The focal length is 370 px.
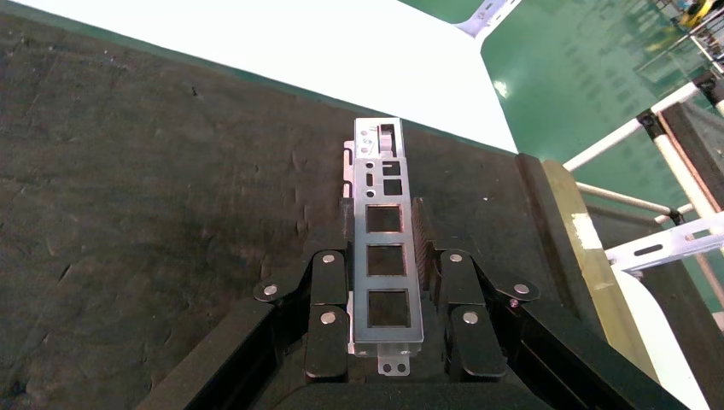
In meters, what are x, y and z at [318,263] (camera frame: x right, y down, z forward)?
(-0.014, 0.017, 0.118)

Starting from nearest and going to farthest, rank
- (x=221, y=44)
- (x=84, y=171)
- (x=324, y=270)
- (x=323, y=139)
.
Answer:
1. (x=324, y=270)
2. (x=84, y=171)
3. (x=323, y=139)
4. (x=221, y=44)

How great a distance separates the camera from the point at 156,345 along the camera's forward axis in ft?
0.445

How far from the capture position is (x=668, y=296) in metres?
1.079

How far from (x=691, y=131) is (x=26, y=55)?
0.972 meters

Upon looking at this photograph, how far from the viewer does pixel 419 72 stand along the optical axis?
0.464 m

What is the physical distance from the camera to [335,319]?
96 millimetres

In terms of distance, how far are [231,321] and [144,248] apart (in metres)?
0.076

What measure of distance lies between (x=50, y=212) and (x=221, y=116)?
85 mm

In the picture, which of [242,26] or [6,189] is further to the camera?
[242,26]

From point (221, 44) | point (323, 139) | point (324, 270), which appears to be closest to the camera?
point (324, 270)

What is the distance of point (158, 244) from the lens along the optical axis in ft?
0.495

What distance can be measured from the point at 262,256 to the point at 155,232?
0.147ft

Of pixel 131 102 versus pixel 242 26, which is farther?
pixel 242 26

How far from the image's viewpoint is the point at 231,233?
16.8 centimetres

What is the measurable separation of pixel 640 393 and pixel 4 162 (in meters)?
0.208

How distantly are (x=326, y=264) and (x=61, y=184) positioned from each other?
0.112 m

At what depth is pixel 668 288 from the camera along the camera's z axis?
3.594 feet

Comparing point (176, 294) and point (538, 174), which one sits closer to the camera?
point (176, 294)

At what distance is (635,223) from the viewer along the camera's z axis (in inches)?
48.35

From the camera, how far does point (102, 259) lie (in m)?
0.139

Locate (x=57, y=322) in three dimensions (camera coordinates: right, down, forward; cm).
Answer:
(-10.4, 3.8, 12.5)

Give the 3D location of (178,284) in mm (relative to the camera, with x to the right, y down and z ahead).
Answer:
(-74, 30, 148)
